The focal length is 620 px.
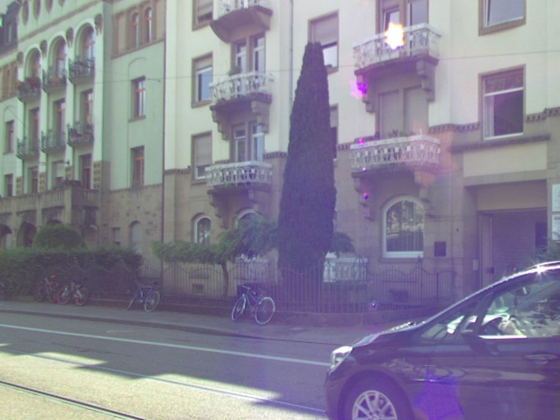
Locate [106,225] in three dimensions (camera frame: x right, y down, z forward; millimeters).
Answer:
(-8910, 808, 33918)

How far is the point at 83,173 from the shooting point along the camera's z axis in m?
36.1

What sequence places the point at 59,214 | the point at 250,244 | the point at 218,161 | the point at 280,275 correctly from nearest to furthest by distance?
the point at 250,244
the point at 280,275
the point at 218,161
the point at 59,214

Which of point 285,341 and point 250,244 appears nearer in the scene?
point 285,341

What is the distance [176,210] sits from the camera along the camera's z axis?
97.7ft

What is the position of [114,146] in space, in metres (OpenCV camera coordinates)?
(-8.49, -3.16, 34.04)

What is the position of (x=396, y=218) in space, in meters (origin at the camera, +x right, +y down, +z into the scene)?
(4.11, 0.30, 21.34)

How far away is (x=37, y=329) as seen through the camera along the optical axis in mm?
16318

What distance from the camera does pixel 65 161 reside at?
36660 mm

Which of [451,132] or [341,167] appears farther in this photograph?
[341,167]

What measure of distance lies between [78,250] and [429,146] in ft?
53.8

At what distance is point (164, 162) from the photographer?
30.5 m

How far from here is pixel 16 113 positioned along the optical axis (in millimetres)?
42899

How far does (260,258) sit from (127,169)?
1505 centimetres

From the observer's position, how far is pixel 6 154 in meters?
44.0

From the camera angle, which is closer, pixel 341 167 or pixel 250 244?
pixel 250 244

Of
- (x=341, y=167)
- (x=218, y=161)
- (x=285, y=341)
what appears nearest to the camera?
(x=285, y=341)

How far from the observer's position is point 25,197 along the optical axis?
3616 centimetres

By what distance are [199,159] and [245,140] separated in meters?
3.85

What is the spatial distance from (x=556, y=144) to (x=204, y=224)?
17208 mm

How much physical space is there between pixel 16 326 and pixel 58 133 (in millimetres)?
23571

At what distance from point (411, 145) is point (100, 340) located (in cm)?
1178

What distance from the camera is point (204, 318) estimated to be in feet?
59.1
